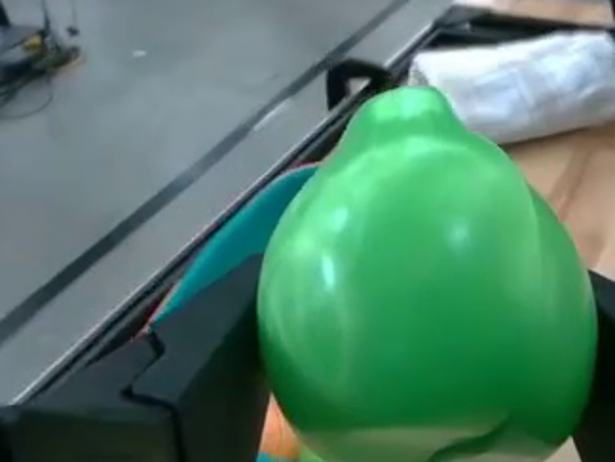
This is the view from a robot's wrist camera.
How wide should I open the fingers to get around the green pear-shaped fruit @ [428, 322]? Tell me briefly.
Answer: The green pear-shaped fruit @ [428, 322]: about 4.8 cm.
